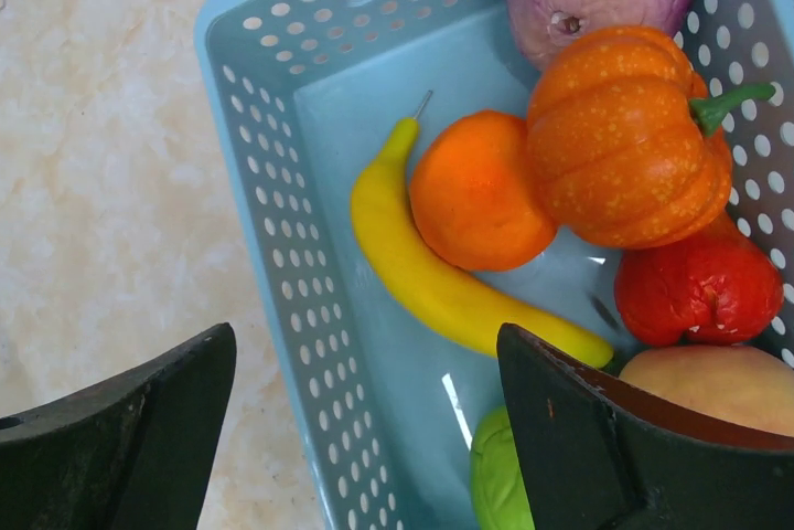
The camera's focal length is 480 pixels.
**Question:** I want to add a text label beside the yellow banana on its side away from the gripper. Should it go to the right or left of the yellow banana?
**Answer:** right

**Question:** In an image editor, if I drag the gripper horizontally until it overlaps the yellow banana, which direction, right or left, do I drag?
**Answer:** right

